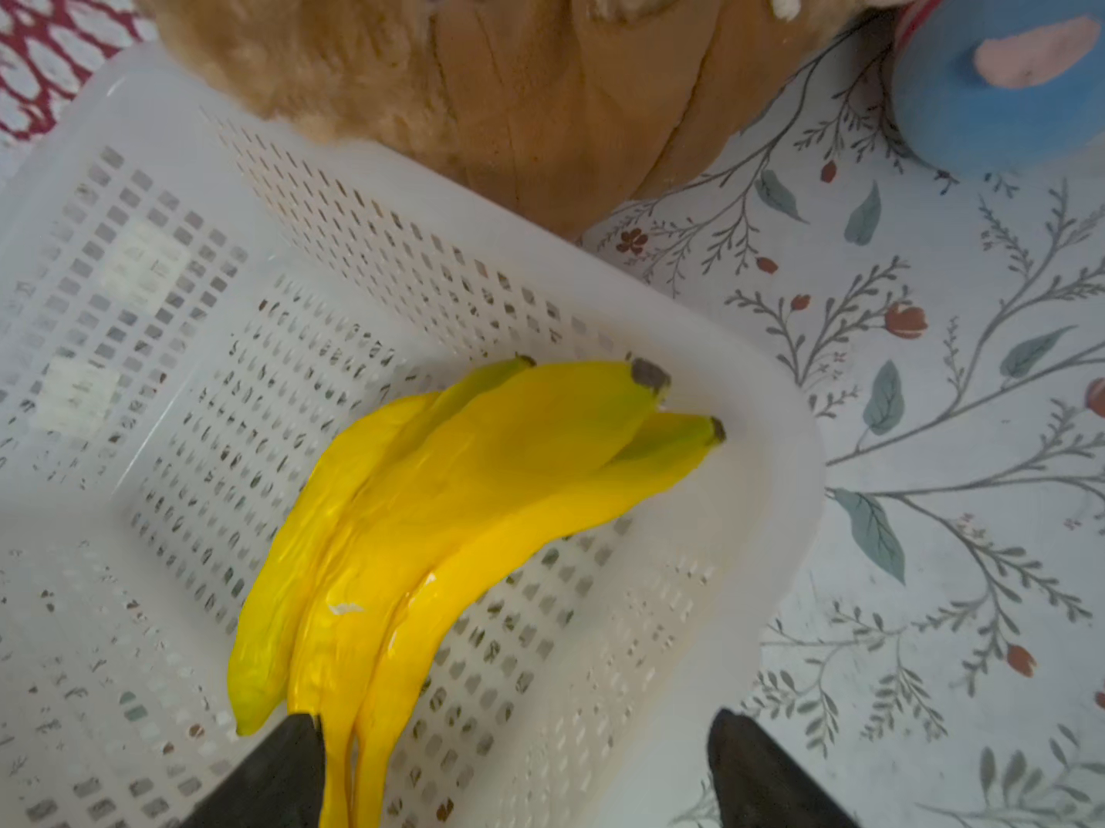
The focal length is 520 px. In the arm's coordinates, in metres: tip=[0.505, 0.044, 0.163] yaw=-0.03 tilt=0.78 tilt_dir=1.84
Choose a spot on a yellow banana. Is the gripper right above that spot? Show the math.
Yellow banana: pixel (275, 602)
Spot straight below the gripper: (613, 666)
Offset right in the image ≈ -0.140 m
Offset up in the image ≈ 0.025 m
Image right, in the arm's axes = (cos(yaw), sin(yaw)) = (cos(-0.03), sin(-0.03)) = (1.000, -0.030)
Image up, in the arm's axes = (-sin(yaw), cos(yaw)) = (0.030, 1.000)
Move = offset right × image right + offset up × image up = -0.140 × (1.000, -0.030) + 0.025 × (0.030, 1.000) = (-0.139, 0.029) m
New position = tip + move = (0.505, 0.044) + (-0.139, 0.029) = (0.366, 0.073) m
Length of the move = √((-0.139)² + 0.029²) = 0.142 m
Lined up (within 0.02 m)? 0.142 ≥ 0.02, so no
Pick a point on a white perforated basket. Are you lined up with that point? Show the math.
White perforated basket: pixel (208, 284)
Spot straight below the gripper: (613, 666)
Offset right in the image ≈ -0.226 m
Offset up in the image ≈ 0.194 m
Image right, in the arm's axes = (cos(yaw), sin(yaw)) = (cos(-0.03), sin(-0.03)) = (1.000, -0.030)
Image up, in the arm's axes = (-sin(yaw), cos(yaw)) = (0.030, 1.000)
Move = offset right × image right + offset up × image up = -0.226 × (1.000, -0.030) + 0.194 × (0.030, 1.000) = (-0.220, 0.201) m
New position = tip + move = (0.505, 0.044) + (-0.220, 0.201) = (0.285, 0.245) m
Length of the move = √((-0.220)² + 0.201²) = 0.298 m
Lined up (within 0.02 m)? 0.298 ≥ 0.02, so no
